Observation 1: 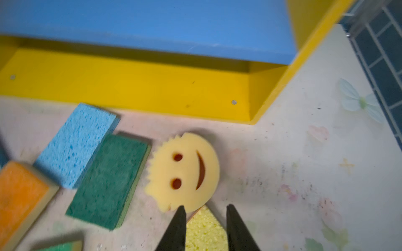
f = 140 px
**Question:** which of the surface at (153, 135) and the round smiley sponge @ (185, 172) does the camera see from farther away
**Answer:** surface at (153, 135)

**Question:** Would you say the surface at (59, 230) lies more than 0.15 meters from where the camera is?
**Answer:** Yes.

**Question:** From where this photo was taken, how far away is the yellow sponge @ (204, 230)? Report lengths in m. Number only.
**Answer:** 0.193

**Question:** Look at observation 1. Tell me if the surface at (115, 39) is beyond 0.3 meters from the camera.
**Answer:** No.

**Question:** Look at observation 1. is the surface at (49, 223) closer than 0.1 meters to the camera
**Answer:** No.

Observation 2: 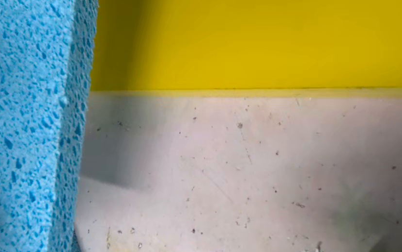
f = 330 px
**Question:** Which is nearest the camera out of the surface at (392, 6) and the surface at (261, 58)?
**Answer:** surface at (392, 6)

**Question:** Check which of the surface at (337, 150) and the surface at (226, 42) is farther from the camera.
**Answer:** surface at (226, 42)

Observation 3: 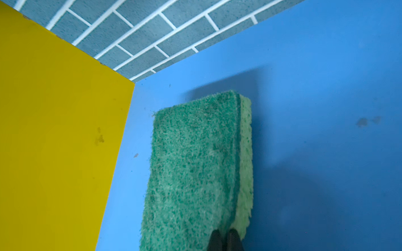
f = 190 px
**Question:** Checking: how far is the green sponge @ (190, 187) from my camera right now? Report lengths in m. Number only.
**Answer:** 0.109

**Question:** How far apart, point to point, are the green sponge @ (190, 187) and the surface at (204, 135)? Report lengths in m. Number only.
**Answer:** 0.029

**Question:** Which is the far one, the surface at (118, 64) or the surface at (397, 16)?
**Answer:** surface at (118, 64)

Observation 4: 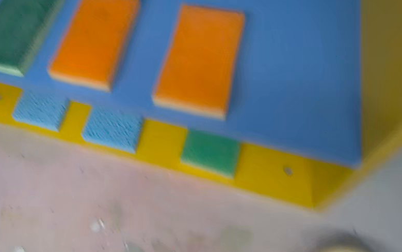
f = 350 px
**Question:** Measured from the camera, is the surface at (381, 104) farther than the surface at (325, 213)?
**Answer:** No.

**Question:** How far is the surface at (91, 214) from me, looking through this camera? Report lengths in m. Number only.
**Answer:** 0.446

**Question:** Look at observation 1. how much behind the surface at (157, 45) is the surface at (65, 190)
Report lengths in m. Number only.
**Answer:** 0.073

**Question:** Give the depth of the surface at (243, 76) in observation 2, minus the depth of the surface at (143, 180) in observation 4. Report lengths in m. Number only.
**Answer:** -0.297

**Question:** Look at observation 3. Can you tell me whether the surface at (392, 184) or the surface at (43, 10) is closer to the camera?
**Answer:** surface at (392, 184)

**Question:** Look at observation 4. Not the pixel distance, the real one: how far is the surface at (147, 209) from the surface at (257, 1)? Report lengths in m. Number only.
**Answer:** 0.275

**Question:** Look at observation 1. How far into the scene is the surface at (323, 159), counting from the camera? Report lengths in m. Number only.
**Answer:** 0.254

